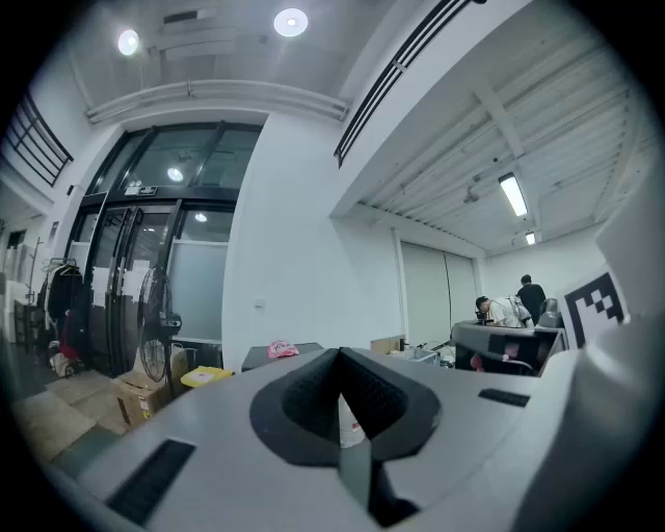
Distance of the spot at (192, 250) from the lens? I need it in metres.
Estimated at 1.58 m.
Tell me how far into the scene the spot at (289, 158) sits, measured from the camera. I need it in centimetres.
Around 200 cm.
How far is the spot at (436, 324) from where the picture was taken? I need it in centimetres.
The spot at (436, 324) sits about 260 cm away.
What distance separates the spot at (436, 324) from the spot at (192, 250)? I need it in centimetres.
It's about 410 cm.
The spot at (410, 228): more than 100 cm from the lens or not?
Yes
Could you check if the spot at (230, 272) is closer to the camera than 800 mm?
No
